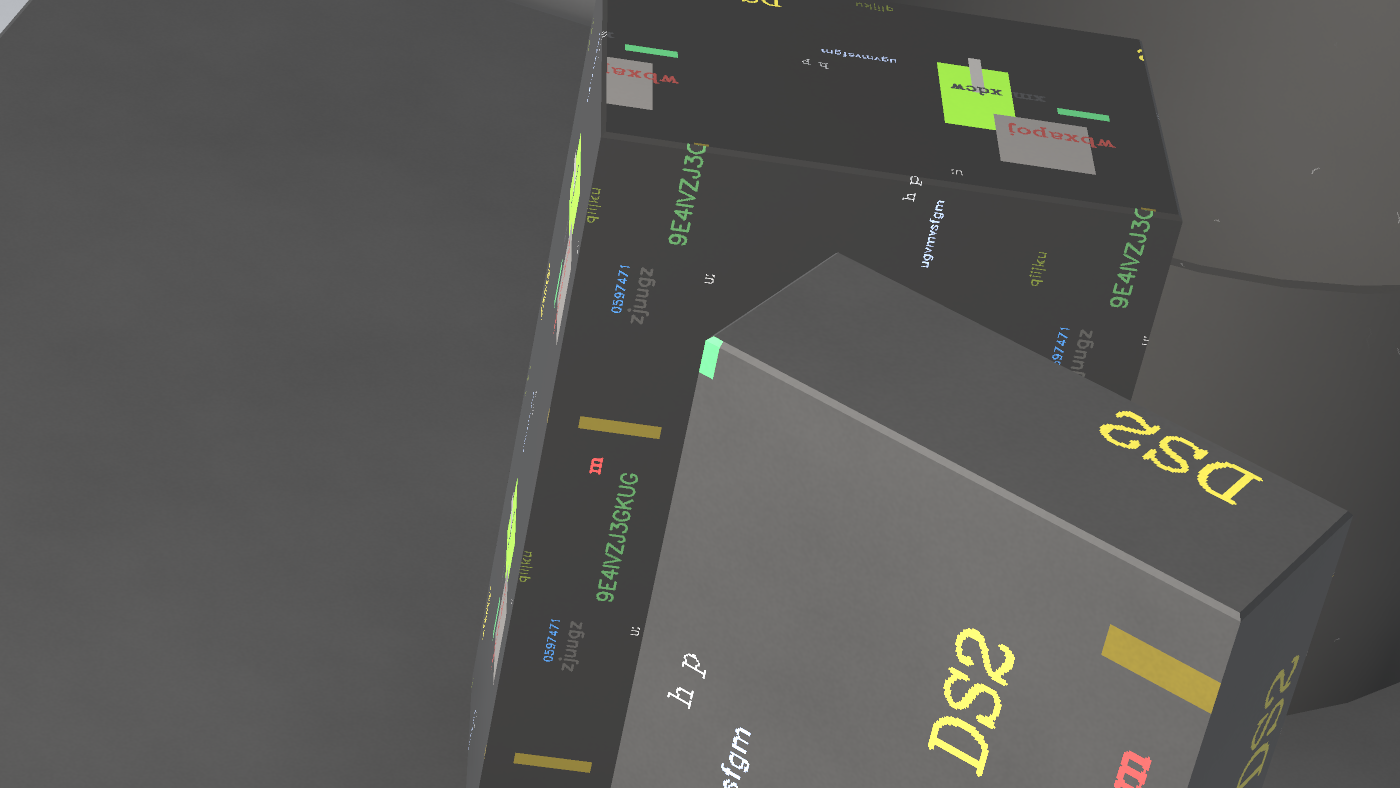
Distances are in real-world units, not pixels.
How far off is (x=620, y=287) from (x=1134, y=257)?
91mm

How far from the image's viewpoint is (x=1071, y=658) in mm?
569

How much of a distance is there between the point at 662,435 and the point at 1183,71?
31.4 centimetres

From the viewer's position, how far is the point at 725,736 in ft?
2.02

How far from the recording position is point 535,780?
74.2cm

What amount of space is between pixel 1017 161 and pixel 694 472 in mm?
113

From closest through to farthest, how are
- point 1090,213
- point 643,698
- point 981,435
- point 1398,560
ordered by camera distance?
point 981,435, point 643,698, point 1090,213, point 1398,560

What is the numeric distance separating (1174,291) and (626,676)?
14.2 cm

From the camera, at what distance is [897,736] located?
0.59 metres

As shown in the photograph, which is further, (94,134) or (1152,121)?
(94,134)

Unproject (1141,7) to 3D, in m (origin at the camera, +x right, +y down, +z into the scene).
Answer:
(0.111, -0.097, 0.962)

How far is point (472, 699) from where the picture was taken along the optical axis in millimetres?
800

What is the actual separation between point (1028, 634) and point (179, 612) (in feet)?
0.95

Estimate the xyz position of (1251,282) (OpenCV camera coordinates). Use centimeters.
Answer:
(11.2, -2.3, 77.7)

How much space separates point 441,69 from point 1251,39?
21.6 centimetres

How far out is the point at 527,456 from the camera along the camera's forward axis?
735mm

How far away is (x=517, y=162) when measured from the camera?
99.0cm

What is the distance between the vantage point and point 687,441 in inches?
23.43

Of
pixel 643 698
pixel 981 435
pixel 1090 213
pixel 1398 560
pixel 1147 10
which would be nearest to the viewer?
pixel 981 435

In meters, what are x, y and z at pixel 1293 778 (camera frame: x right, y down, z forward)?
(0.129, 0.083, 0.834)

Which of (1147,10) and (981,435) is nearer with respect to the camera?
(981,435)

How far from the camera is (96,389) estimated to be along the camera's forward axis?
34.43 inches
